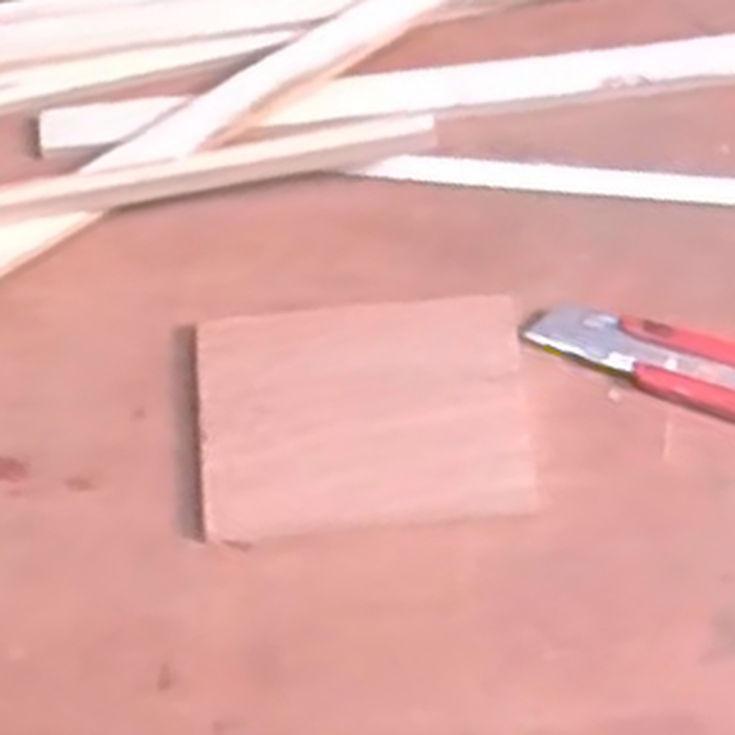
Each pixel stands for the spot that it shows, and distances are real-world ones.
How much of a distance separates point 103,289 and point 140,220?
32mm

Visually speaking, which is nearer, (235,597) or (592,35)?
(235,597)

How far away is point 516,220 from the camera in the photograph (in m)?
0.60

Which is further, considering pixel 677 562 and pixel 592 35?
pixel 592 35

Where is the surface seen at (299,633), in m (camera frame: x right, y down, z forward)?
(-0.026, 0.101, 0.547)

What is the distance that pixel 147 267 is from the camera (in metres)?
0.60

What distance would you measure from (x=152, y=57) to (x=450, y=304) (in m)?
0.17

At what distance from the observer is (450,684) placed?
0.54 meters

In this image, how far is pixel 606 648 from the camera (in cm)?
54.4

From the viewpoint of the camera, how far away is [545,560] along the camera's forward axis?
0.55 metres

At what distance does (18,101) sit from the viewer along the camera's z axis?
0.63 metres

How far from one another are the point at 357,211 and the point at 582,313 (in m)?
0.10

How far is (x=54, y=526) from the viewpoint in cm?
56.6

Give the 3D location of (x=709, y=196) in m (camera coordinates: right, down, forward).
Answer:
(0.142, -0.071, 0.608)

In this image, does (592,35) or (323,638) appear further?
(592,35)

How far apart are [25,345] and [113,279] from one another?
0.146ft

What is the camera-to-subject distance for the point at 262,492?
559 mm

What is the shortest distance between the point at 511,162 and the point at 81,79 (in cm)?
18.7

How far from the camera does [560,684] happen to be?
1.768 ft

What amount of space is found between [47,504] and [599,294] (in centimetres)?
23.4

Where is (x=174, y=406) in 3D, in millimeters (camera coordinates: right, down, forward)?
(-77, 16, 578)
